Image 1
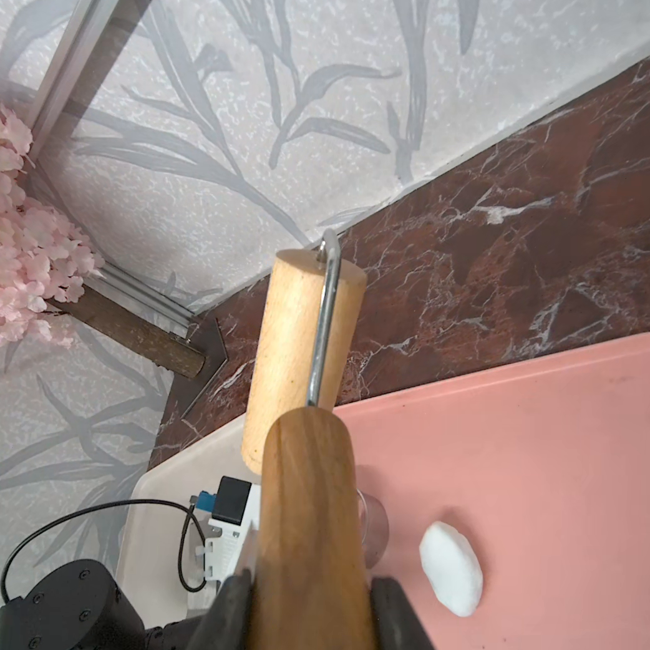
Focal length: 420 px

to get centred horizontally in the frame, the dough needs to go left.
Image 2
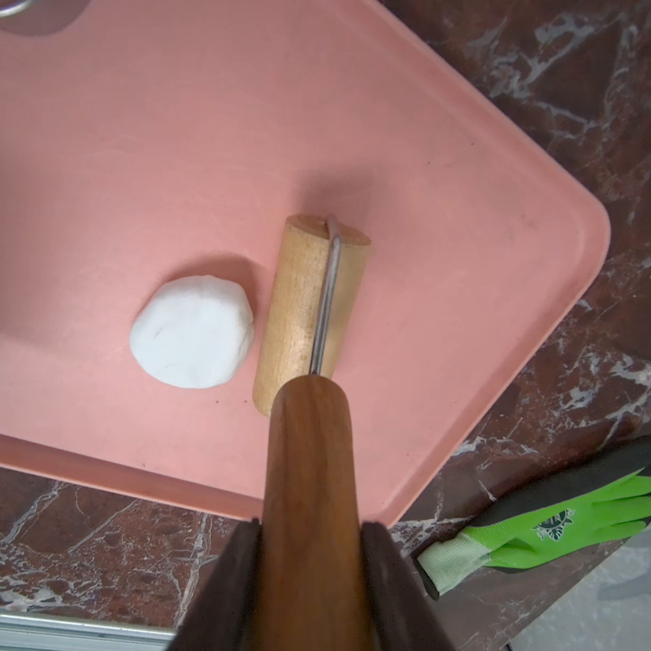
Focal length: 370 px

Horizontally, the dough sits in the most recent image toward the left.
